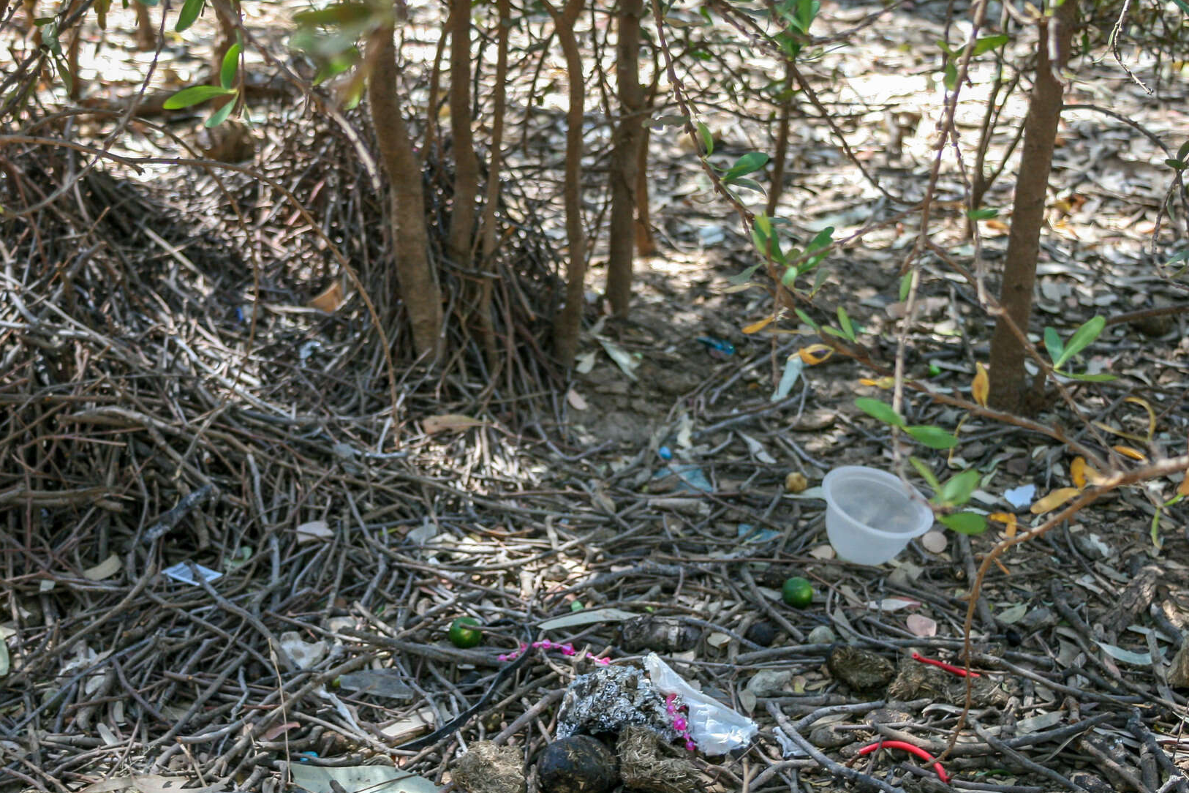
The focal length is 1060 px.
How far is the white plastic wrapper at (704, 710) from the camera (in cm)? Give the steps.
Endpoints: (644, 659), (754, 735)
Real span ≈ 31.6 cm
Apparent span = √((754 − 644)² + (735 − 659)²) = 134 px
Distance = focal length × real span / apparent span = 1060 × 31.6 / 134 = 250.0 cm
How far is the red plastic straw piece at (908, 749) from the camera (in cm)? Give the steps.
Endpoints: (859, 749), (950, 779)
Real span ≈ 22.0 cm
Apparent span = √((950 − 859)² + (779 − 749)²) = 96 px
Distance = focal length × real span / apparent span = 1060 × 22.0 / 96 = 242.9 cm
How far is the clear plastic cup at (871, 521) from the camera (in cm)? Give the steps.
Endpoints: (825, 515), (933, 515)
Real span ≈ 31.2 cm
Apparent span = 933 − 825 = 108 px
Distance = focal length × real span / apparent span = 1060 × 31.2 / 108 = 306.2 cm
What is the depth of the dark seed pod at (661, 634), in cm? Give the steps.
Endpoints: (621, 633), (701, 635)
Real span ≈ 20.8 cm
Apparent span = √((701 − 621)² + (635 − 633)²) = 80 px
Distance = focal length × real span / apparent span = 1060 × 20.8 / 80 = 275.6 cm
